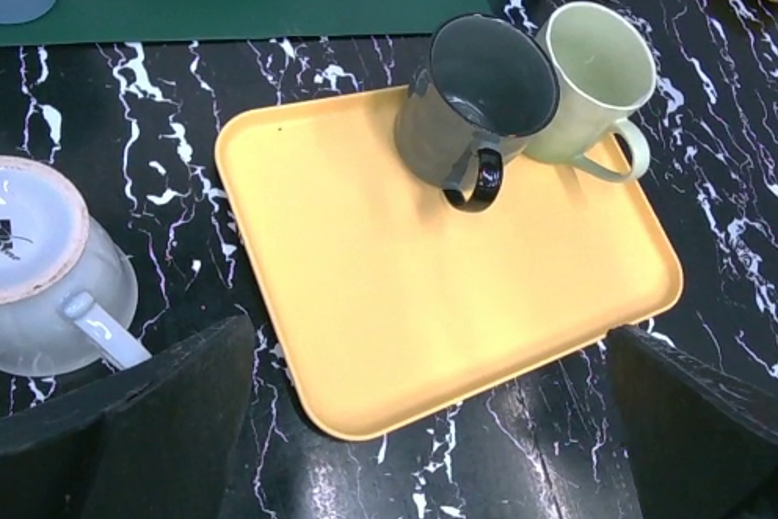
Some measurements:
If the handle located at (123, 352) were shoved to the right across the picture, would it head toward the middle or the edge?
The middle
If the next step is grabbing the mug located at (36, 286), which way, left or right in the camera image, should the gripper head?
Left
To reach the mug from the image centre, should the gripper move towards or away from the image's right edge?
Away from
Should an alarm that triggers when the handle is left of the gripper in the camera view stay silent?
No
